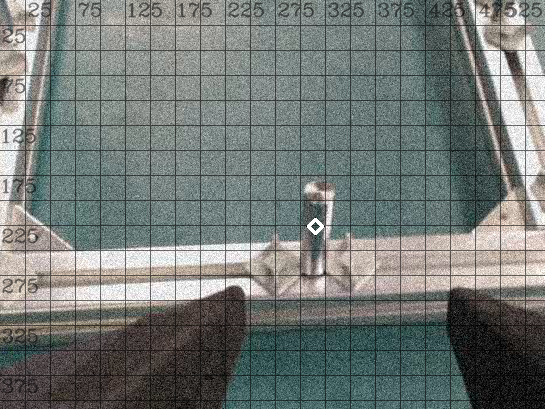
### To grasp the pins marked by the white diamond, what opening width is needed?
1.1 centimetres

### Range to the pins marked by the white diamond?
30.0 centimetres

